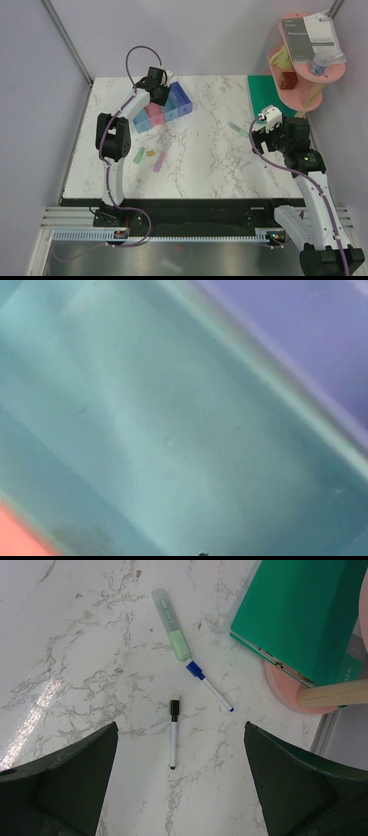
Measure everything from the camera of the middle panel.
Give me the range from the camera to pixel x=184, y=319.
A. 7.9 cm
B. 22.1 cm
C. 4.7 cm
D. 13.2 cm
B.
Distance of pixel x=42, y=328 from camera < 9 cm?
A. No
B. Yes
A.
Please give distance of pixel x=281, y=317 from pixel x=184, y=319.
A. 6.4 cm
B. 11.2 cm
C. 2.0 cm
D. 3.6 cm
D.
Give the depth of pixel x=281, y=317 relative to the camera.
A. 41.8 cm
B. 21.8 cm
B.
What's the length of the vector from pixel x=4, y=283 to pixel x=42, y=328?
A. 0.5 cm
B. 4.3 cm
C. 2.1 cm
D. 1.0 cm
C.
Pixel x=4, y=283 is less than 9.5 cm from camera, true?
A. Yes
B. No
B.
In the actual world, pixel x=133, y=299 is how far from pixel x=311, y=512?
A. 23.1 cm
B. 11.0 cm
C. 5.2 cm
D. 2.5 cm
B.
